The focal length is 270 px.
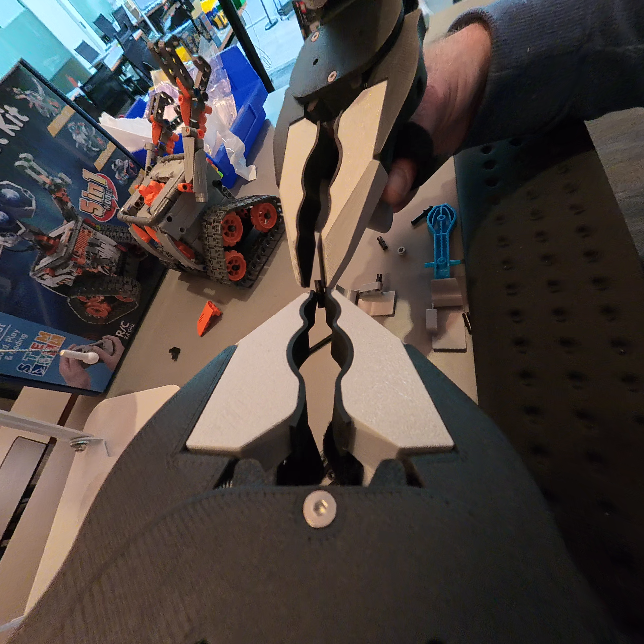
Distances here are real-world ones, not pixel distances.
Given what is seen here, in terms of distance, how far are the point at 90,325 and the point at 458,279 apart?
0.428 meters

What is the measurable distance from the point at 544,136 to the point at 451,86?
132 mm

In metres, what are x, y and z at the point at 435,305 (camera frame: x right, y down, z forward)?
(0.095, -0.014, 0.225)

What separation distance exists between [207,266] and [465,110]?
27.8 cm

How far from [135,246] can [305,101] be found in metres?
0.342

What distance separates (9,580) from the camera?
0.966 ft

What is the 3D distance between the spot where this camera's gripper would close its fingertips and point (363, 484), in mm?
144

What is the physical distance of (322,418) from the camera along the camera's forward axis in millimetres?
230

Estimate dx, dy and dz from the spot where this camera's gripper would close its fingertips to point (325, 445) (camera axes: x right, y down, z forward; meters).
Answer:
(0.003, 0.115, 0.067)

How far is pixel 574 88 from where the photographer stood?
0.620ft

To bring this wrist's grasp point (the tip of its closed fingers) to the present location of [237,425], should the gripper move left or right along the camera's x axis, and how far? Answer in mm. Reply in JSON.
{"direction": "left", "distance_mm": 21}

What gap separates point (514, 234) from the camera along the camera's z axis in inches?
8.21

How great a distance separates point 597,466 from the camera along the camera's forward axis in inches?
5.52

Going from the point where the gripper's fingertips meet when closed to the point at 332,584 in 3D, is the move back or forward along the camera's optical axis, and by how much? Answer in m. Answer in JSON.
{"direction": "back", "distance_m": 0.111}

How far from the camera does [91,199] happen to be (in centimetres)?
34.2

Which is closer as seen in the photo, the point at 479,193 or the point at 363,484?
the point at 363,484

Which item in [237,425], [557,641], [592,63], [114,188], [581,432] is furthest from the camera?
[114,188]

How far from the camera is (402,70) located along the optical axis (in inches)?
4.94

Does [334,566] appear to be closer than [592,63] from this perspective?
Yes

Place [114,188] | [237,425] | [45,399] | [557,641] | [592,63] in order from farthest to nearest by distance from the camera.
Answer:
1. [45,399]
2. [114,188]
3. [592,63]
4. [237,425]
5. [557,641]

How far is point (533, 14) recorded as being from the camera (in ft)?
0.540

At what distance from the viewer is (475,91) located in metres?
0.177

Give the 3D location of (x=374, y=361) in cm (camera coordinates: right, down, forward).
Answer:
(1.7, 1.3, 8.8)

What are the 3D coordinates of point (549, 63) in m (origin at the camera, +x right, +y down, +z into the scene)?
(0.147, -0.167, 0.174)

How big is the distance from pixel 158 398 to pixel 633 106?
0.509m

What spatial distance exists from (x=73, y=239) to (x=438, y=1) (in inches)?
77.22
